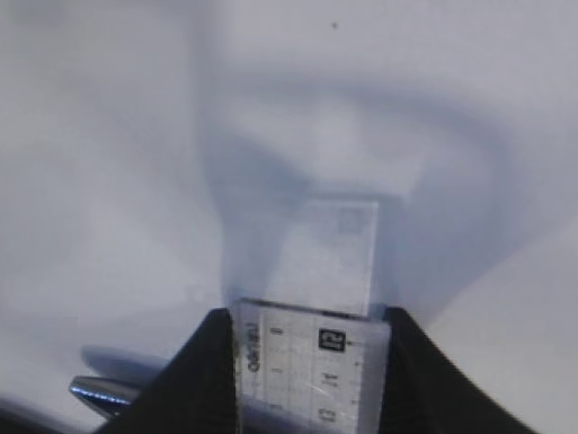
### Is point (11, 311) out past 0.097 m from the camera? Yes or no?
yes

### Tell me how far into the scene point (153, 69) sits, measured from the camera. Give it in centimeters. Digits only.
10.4

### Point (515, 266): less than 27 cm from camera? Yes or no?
yes

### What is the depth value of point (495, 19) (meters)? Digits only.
0.092

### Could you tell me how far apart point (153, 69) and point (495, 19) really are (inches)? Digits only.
2.4

